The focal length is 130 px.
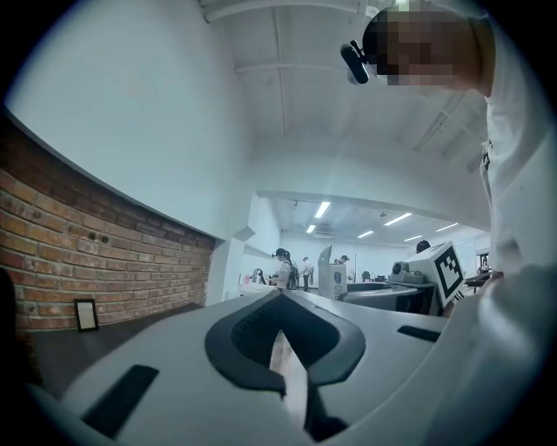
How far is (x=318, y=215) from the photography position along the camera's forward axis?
4185 mm

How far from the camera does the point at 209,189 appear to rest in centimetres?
103.1

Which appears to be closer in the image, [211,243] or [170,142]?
[170,142]

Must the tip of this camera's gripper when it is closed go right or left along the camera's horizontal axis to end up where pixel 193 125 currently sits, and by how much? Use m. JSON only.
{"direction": "left", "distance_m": 0.603}

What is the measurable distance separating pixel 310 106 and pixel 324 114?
0.816 feet

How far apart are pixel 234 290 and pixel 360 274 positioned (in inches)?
216.91

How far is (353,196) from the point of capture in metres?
1.530

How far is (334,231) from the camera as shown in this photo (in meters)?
5.517

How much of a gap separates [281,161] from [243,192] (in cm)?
71.9

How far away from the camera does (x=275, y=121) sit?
1631 mm

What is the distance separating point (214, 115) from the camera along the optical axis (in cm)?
87.8

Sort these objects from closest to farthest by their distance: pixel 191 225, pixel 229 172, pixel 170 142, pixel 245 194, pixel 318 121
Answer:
pixel 170 142 < pixel 191 225 < pixel 229 172 < pixel 245 194 < pixel 318 121

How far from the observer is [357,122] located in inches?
60.87

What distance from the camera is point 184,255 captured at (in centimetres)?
95.2

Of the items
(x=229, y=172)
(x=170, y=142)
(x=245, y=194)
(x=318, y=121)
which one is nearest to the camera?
(x=170, y=142)

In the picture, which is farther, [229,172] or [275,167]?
[275,167]

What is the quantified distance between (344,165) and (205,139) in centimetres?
172.7

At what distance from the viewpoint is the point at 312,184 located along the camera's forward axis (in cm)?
161.9

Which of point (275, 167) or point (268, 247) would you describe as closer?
point (275, 167)

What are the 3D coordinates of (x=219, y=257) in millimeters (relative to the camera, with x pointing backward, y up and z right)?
(-1353, -369, -643)

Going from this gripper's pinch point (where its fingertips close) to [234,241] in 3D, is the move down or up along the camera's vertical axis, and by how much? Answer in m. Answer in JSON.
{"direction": "down", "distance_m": 0.156}

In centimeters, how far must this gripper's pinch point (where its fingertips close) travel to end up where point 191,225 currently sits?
98.9

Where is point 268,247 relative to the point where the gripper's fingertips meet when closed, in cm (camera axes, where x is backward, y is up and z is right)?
(-369.2, -64.7, -28.4)

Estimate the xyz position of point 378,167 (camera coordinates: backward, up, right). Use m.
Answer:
(-1.612, 0.864, 1.531)

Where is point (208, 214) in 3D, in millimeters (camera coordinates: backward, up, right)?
(-1057, 83, -604)

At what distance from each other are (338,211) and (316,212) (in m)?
0.781

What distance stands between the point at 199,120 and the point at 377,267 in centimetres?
705.3
